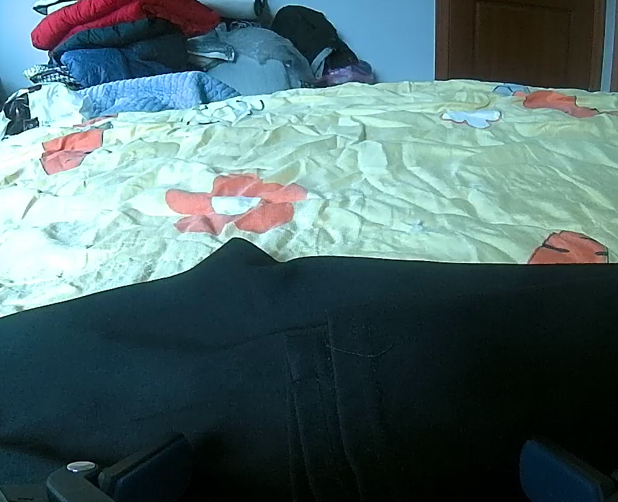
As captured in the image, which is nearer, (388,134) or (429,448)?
(429,448)

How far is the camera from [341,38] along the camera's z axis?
2.214 meters

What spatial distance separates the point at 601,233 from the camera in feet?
0.856

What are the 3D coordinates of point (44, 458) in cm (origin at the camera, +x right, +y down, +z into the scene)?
(-8.8, 6.3, 14.1)

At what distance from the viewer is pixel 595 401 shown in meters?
0.145

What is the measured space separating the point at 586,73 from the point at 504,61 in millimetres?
434

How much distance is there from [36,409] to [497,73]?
7.953ft

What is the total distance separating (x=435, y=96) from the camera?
57.1 centimetres

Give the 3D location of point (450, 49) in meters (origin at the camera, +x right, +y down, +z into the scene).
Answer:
(0.624, -0.950, 2.172)

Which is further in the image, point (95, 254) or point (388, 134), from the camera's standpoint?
point (388, 134)

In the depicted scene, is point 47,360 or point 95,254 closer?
point 47,360

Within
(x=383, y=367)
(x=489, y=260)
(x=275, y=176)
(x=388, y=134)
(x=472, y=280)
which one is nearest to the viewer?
(x=383, y=367)

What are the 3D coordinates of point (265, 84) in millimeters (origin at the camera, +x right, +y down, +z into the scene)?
(-166, -606, 1792)

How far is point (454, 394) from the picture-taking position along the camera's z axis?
156mm

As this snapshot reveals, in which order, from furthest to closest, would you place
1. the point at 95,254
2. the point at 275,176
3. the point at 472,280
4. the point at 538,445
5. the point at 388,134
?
the point at 388,134, the point at 275,176, the point at 95,254, the point at 472,280, the point at 538,445

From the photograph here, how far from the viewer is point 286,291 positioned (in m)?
0.207

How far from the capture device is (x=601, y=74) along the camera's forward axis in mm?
2092

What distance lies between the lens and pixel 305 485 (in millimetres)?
133

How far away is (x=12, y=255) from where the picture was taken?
30.6 centimetres

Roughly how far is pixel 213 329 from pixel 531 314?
0.398ft

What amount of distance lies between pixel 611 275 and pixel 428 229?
0.110 m

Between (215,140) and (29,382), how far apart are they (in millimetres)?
343

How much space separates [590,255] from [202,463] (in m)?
0.213
